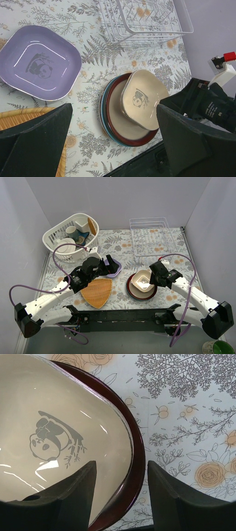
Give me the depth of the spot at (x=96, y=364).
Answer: About 19.9 cm
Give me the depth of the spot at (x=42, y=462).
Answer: About 19.0 cm
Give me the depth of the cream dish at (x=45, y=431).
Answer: About 18.0 cm
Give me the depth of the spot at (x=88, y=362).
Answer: About 19.9 cm
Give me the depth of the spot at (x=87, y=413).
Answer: About 16.2 cm
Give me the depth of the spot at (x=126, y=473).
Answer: About 15.1 cm
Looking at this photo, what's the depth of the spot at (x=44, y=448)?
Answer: About 18.5 cm
